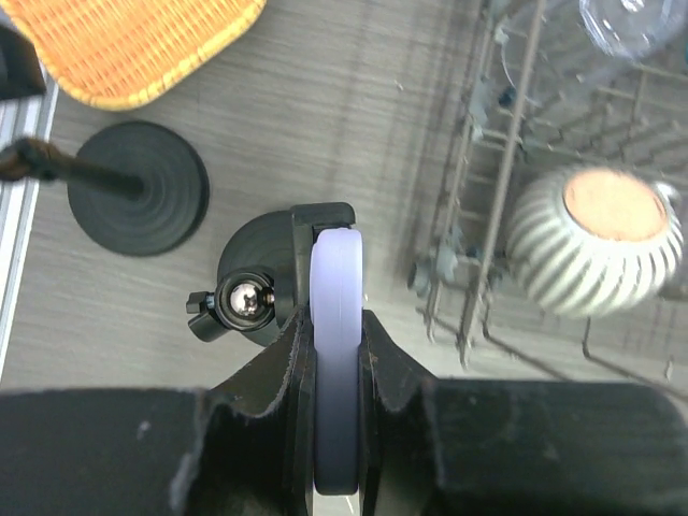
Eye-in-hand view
Compute the depth of pixel (120, 376) in camera coordinates.
=> Roughly 36.2 cm.
Report the depth value at pixel (575, 291).
=> I'd say 25.6 cm.
how far between pixel (575, 291) and pixel (572, 332)
=> Looks like 15.7 cm.
Camera distance of pixel (247, 247)?
=> That's 33.5 cm.
